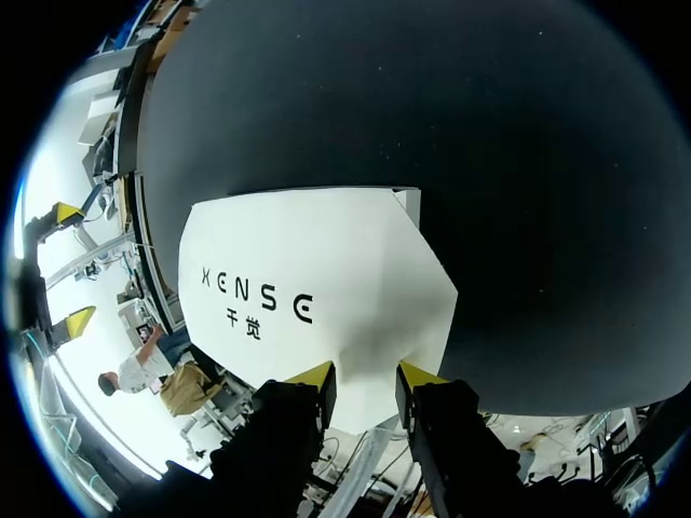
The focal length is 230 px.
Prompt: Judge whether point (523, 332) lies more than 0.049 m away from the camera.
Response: yep

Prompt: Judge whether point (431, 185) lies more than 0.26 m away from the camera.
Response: nope

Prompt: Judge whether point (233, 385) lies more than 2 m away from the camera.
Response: yep

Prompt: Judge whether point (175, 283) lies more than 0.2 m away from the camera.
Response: yep

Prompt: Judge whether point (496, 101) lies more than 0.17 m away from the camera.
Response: nope

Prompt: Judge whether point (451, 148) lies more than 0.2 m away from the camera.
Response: nope

